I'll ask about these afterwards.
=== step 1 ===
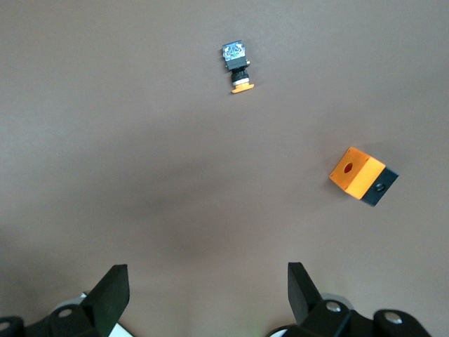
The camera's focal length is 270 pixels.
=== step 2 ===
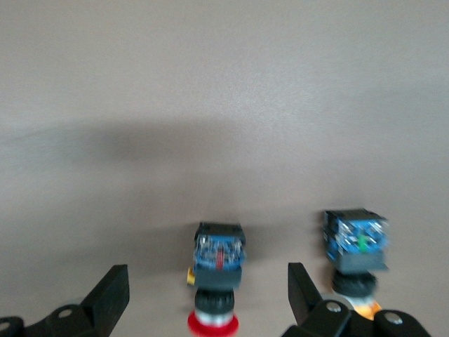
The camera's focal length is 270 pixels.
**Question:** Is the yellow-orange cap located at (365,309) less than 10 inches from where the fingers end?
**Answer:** Yes

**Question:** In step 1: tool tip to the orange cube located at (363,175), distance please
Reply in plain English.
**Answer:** It's 15.1 inches.

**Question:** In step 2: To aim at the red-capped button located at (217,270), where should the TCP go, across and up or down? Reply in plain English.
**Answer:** Roughly 0.2 inches right and 0.4 inches down.

